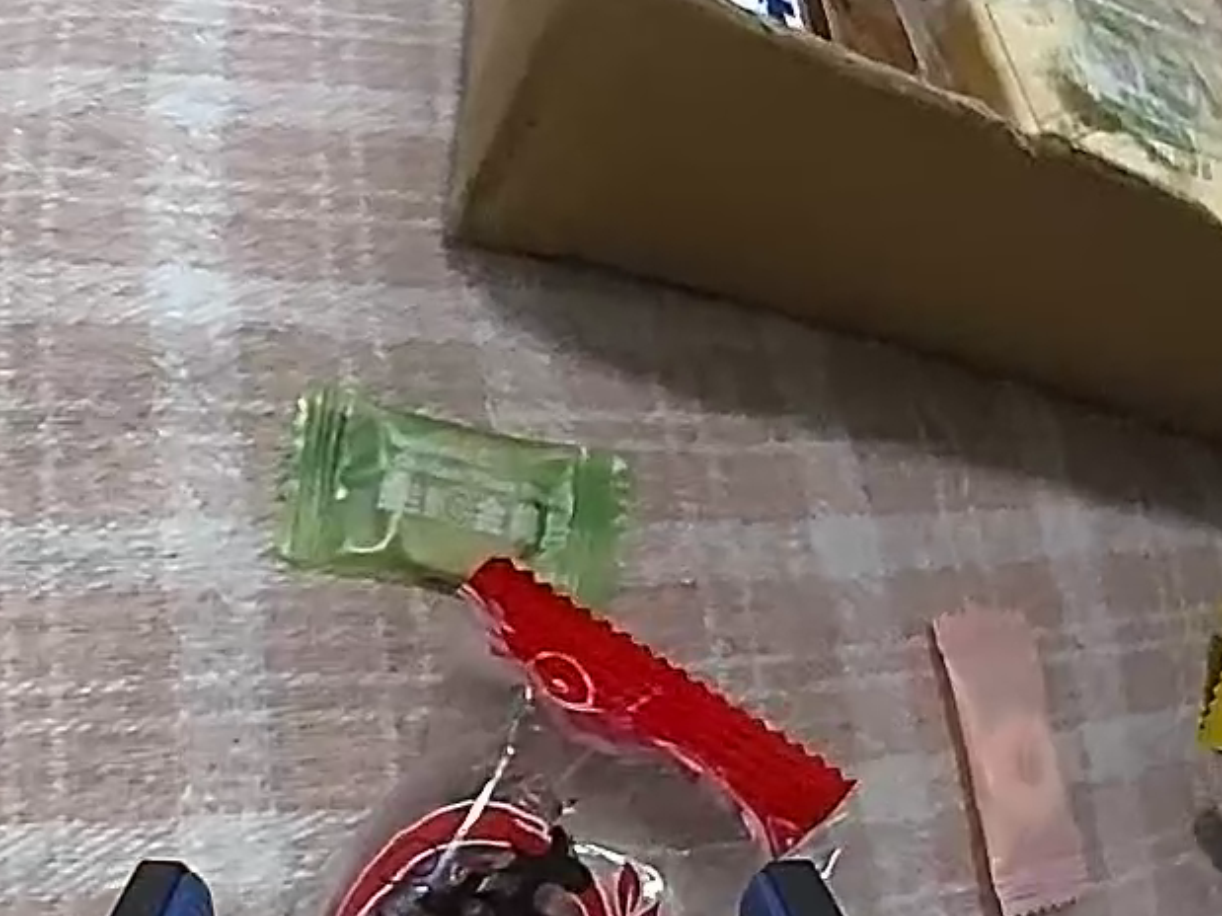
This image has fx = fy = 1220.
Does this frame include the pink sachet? Yes
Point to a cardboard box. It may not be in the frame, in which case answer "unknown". (895, 210)
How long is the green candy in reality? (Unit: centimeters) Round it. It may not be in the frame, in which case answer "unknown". 5 cm
